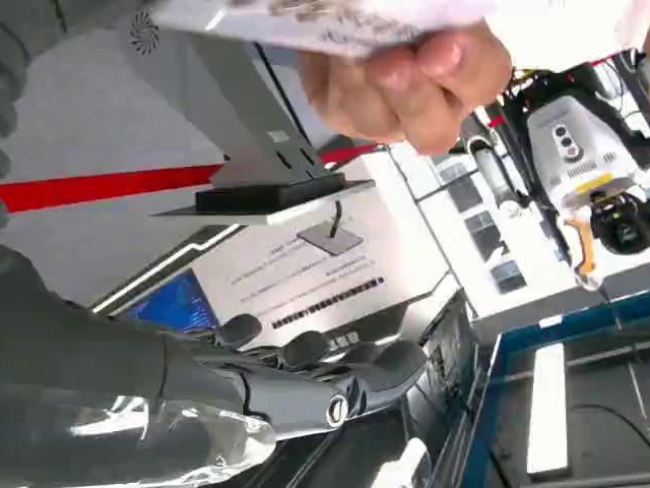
In this image, which is closer: pixel (x=444, y=355) or pixel (x=576, y=205)? Reply in plain English. Answer: Pixel (x=576, y=205), it seems.
How far is pixel (x=237, y=117) from where the picture was taken? (Unit: meters) Reply in plain English. Answer: 0.92 metres.
What's the camera's distance to pixel (x=215, y=284)? (Unit: meters) Reply in plain English. Answer: It's about 5.63 metres away.
depth check: pixel (x=274, y=294) beyond pixel (x=548, y=280)? (yes/no) Answer: Yes.
Does pixel (x=224, y=262) lie beyond 3 metres of the camera? (yes/no) Answer: Yes.
